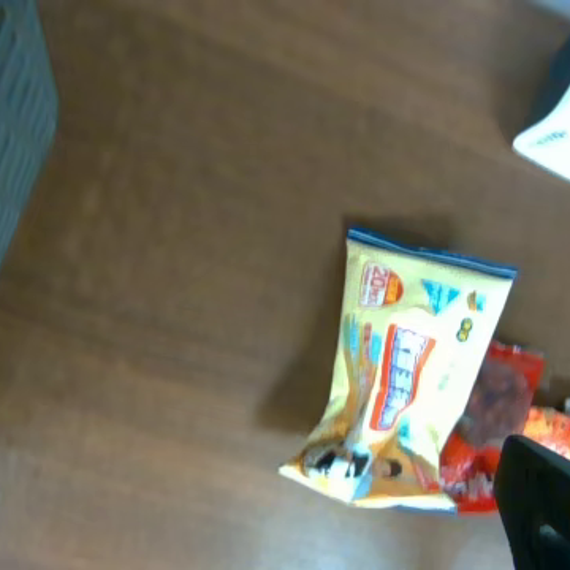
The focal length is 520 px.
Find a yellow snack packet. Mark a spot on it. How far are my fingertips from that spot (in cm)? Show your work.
Where the fingertips would meet: at (242, 469), depth ≈ 9.5 cm
Yellow snack packet: at (426, 295), depth ≈ 41.5 cm
Forward = object depth - fingertip depth = 41.5 - 9.5 = 32.0 cm
Right of the fingertips ≈ 14.5 cm
Down from the fingertips ≈ -2.7 cm
Total distance = sqrt(forward^2 + right^2 + down^2) = sqrt(32.0^2 + 14.5^2 + (-2.7)^2) = 35.2 cm
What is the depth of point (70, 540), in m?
0.41
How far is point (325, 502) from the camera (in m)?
0.45
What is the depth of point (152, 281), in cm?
42.2
